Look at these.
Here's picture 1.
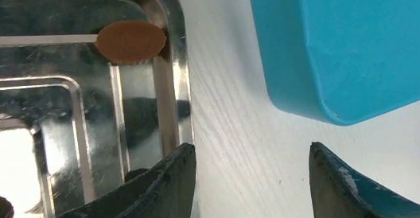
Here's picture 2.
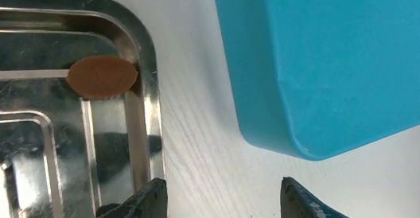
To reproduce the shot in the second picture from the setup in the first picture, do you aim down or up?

Up.

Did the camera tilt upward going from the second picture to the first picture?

No.

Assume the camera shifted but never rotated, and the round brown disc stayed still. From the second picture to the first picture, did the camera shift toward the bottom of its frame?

Yes.

